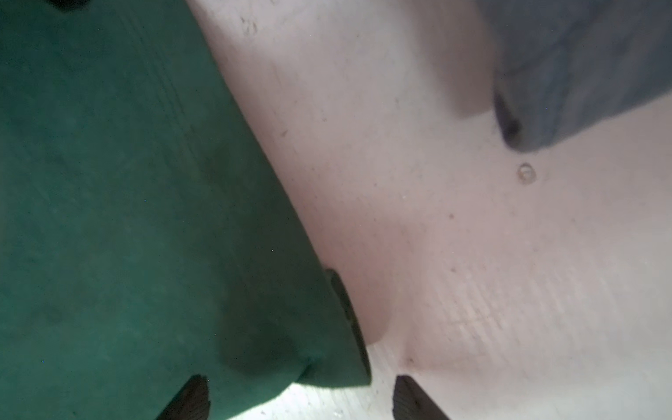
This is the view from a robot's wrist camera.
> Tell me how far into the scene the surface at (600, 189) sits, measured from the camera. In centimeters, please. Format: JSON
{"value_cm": 9.5}
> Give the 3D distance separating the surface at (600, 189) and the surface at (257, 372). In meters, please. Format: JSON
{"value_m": 0.122}
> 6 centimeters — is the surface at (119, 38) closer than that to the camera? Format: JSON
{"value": false}
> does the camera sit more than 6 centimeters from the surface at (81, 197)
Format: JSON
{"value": true}
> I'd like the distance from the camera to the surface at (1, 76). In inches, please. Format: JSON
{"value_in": 3.6}
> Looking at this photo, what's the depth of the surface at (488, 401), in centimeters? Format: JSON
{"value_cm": 10.5}
